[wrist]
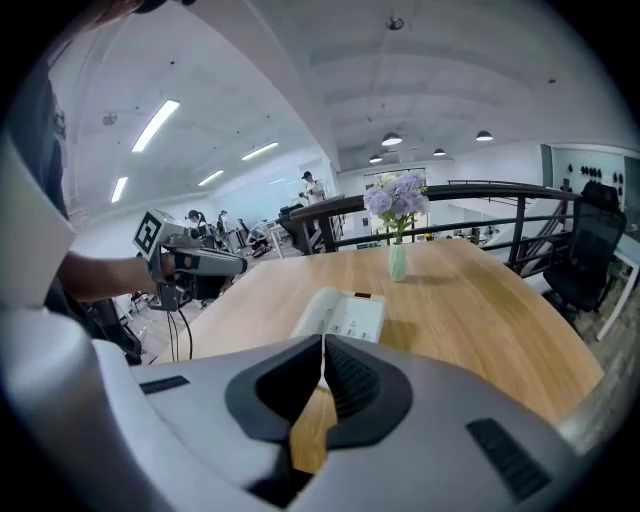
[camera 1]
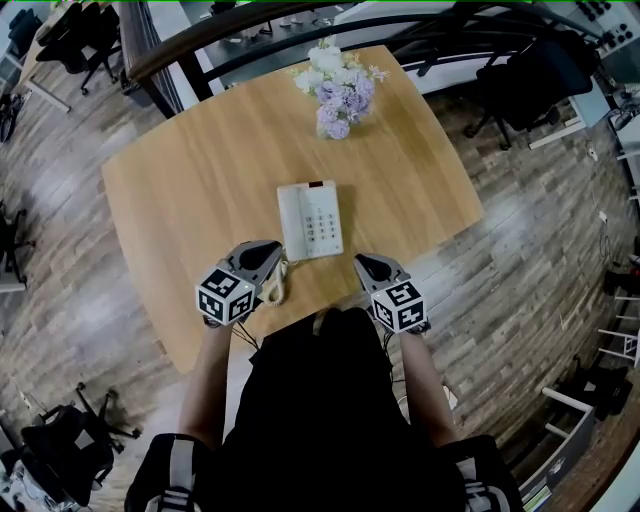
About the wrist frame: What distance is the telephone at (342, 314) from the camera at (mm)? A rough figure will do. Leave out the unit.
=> 314
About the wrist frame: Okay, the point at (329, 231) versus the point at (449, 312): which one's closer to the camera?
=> point at (449, 312)
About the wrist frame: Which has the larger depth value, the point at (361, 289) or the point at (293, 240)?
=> point at (293, 240)
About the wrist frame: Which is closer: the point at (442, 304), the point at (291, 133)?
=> point at (442, 304)
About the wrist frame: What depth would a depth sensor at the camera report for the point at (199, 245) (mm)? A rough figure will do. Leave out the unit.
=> 228
